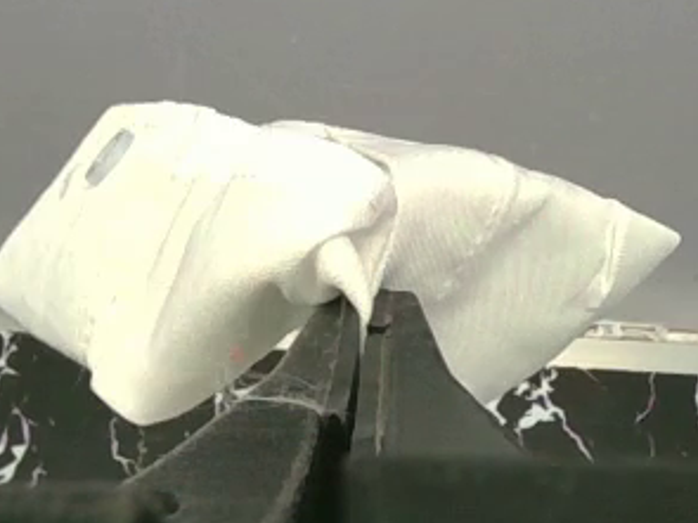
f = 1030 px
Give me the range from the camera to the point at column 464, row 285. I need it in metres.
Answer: 0.152 metres
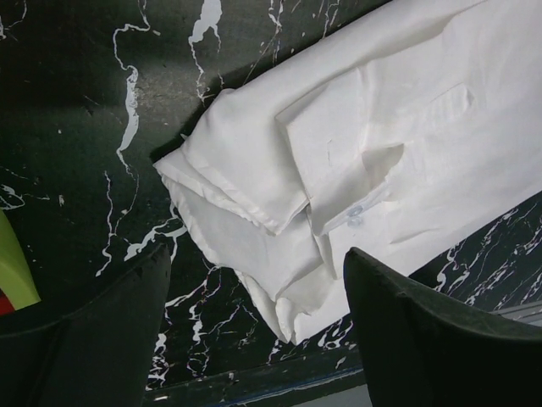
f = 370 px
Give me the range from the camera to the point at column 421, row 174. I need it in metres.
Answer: 0.307 metres
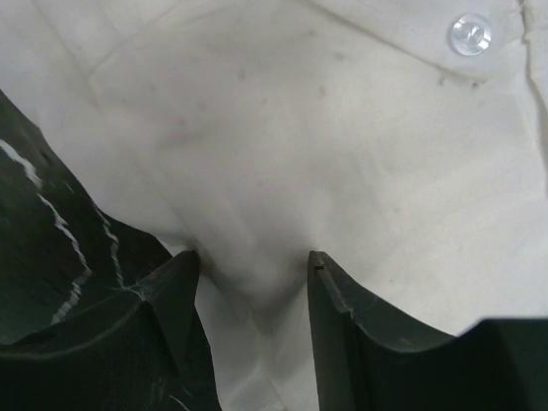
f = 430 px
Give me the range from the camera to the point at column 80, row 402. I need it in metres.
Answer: 0.058 metres
